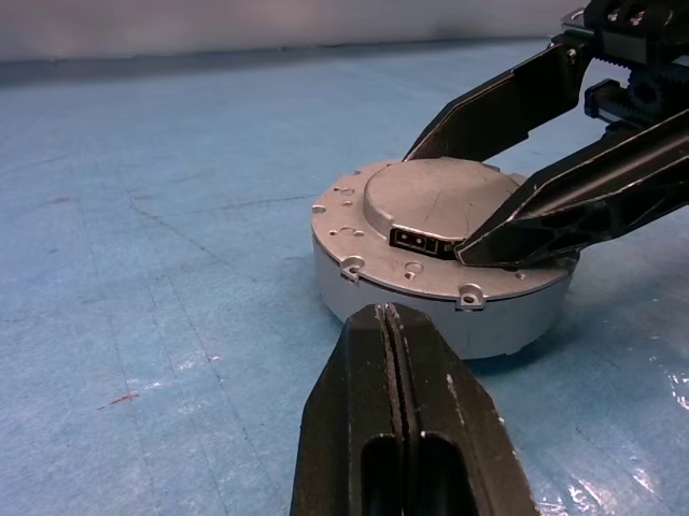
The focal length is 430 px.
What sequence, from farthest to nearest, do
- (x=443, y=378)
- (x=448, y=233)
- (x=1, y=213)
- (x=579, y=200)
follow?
(x=1, y=213) > (x=448, y=233) > (x=579, y=200) > (x=443, y=378)

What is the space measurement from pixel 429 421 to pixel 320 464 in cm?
1.6

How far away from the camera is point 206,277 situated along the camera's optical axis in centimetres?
17.2

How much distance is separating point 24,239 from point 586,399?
23.0cm

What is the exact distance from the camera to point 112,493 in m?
0.103

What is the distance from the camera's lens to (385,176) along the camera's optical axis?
15.7 centimetres

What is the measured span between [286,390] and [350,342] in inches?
2.40

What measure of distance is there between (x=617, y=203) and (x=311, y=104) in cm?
28.5

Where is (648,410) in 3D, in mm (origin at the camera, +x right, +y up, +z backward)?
(93, -46, -129)

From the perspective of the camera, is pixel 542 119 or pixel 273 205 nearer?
pixel 542 119

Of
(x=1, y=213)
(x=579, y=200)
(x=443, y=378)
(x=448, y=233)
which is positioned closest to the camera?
(x=443, y=378)

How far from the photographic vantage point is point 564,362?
0.469ft

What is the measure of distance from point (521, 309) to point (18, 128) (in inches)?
13.04

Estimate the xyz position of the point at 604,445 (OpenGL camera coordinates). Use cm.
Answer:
(7.3, -5.2, -11.9)

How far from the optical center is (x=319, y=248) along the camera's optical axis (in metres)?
0.141

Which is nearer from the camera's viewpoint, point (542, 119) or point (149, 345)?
point (149, 345)

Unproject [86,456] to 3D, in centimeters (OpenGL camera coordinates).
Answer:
(-6.8, -5.2, -11.1)

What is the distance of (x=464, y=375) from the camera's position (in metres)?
0.070

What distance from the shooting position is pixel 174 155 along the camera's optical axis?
25.7 centimetres

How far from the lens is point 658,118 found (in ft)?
0.432

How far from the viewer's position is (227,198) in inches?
8.72

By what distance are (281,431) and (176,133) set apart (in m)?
0.233

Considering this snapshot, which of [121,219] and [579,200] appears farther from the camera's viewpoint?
[121,219]
